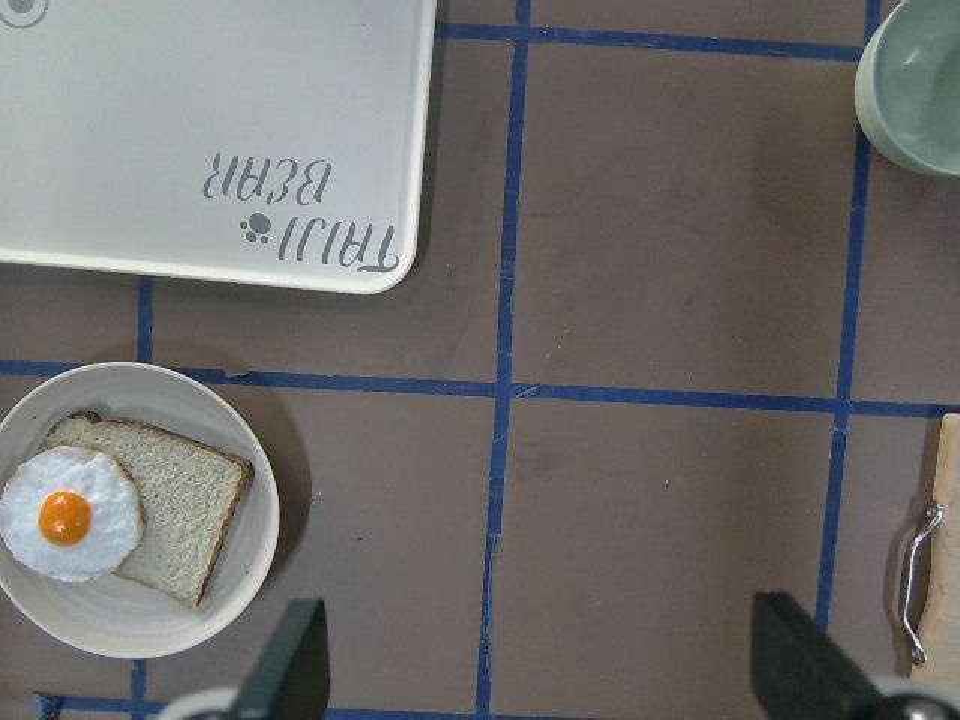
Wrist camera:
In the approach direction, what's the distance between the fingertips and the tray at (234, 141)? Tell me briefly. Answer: About 32.1 cm along the axis.
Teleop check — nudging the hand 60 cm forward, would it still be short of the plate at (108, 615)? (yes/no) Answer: No.
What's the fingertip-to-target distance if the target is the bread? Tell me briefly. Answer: Around 36.5 cm, I'd say.
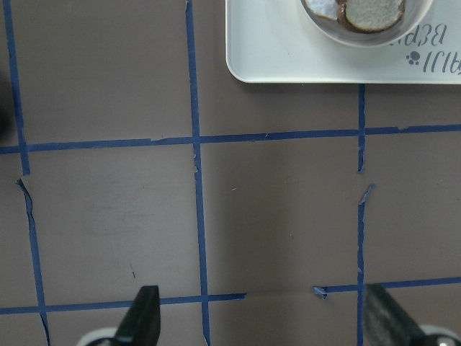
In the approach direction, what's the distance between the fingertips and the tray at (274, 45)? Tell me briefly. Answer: About 32.9 cm along the axis.
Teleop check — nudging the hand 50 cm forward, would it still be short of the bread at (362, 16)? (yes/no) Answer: No.
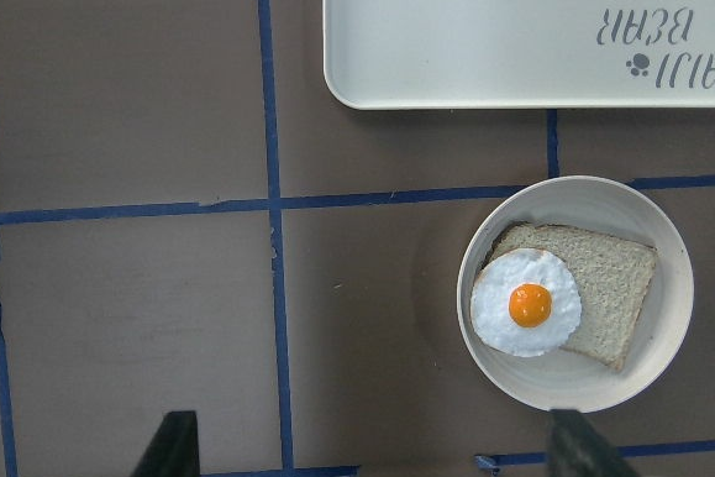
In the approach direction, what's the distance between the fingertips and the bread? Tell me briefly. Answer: About 31.8 cm along the axis.
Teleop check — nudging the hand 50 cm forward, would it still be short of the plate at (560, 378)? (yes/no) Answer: No.
